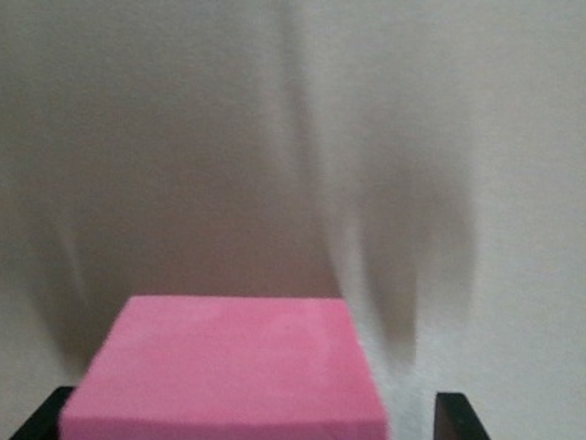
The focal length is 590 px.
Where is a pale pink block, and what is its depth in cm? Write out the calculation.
Position in the image: (225, 418)
Edge pixels: (61, 427), (386, 427)
Apparent size = 386 − 61 = 325 px
Actual size ≈ 6.0 cm
Distance = focal length × actual size / apparent size = 590 × 6.0 / 325 = 10.9 cm
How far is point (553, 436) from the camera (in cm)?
17.7
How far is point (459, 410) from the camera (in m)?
0.138
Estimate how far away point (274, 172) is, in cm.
15.6
